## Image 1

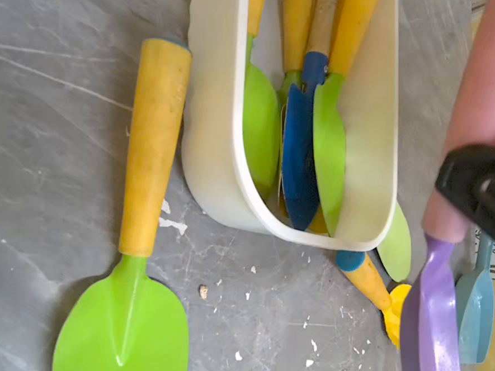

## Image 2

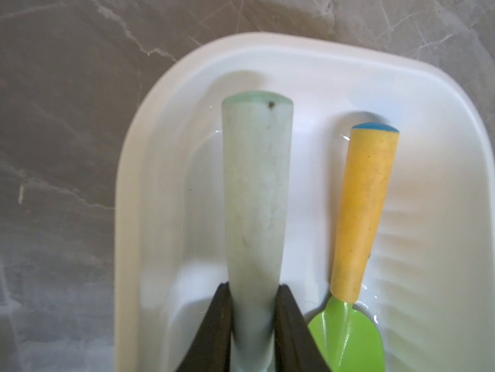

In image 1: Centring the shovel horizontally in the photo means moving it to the right.
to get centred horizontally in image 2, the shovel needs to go left.
